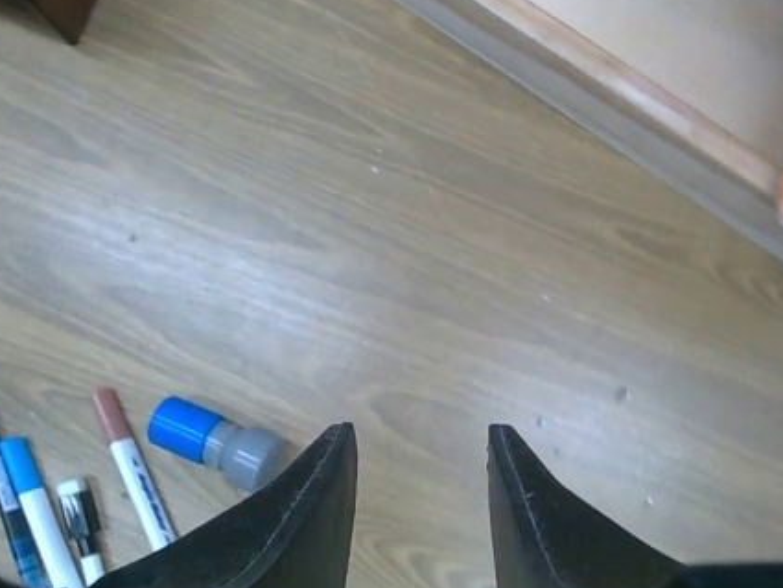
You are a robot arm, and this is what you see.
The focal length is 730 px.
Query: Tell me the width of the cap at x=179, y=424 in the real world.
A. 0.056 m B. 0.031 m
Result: B
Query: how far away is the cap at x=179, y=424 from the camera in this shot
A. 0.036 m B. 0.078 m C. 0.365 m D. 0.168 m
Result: C
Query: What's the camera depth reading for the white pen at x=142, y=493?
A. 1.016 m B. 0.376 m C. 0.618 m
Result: B
